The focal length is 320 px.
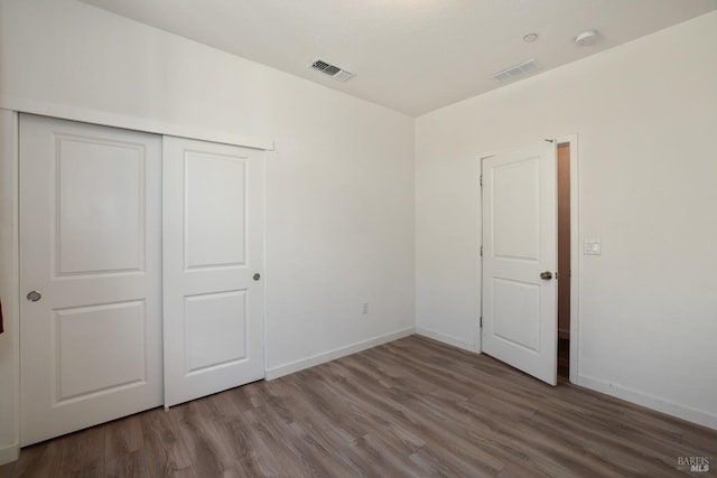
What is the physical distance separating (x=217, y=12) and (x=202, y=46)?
0.48 meters

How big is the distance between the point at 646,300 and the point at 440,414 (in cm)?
183

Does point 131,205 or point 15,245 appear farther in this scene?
point 131,205

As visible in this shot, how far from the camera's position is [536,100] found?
308cm

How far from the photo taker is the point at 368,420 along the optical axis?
7.64 ft

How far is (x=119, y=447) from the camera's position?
80.0 inches

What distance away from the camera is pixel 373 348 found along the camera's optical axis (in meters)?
3.74

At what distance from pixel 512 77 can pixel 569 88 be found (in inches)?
20.5

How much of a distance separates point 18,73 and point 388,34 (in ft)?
7.96

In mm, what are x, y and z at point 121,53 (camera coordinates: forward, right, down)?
(2264, -1684, -1322)

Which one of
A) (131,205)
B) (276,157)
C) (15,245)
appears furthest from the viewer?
(276,157)

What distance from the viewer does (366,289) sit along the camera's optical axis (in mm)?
3740

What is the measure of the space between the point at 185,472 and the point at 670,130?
3979 mm

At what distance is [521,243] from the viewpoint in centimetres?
315

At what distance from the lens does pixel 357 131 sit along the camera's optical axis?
143 inches

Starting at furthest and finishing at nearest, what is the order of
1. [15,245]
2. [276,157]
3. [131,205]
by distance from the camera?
1. [276,157]
2. [131,205]
3. [15,245]

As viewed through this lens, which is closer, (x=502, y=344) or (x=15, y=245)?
(x=15, y=245)

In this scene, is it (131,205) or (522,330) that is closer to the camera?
(131,205)

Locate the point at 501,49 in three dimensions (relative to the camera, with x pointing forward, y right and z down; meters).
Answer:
(2.65, 1.19, -1.57)

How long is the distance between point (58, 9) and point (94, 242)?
1517mm

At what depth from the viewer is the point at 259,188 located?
9.53 ft

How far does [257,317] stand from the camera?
291 cm

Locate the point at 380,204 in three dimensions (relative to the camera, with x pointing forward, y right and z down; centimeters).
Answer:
(387, 27, -42)
